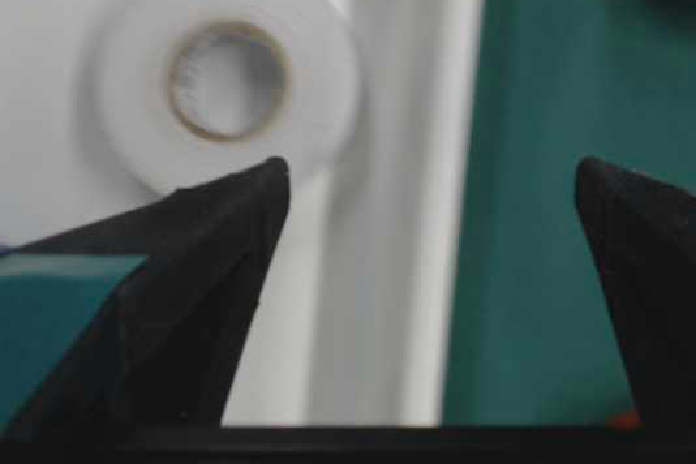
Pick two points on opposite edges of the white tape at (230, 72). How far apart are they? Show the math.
Real size ≈ 7.7 cm
Edges: (99, 82), (356, 64)
Apparent size = sqrt((356 - 99)^2 + (82 - 64)^2) = 258 px
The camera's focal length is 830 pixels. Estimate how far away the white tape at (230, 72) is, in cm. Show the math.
Distance from the camera = focal length * real size / apparent size = 830 * 7.7 / 258 = 24.8 cm
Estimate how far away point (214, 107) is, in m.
0.27
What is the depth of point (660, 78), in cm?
26.5
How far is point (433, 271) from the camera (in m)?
0.22
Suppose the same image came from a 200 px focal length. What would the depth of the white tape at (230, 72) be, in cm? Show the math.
Distance from the camera = focal length * real size / apparent size = 200 * 7.7 / 258 = 6.0 cm
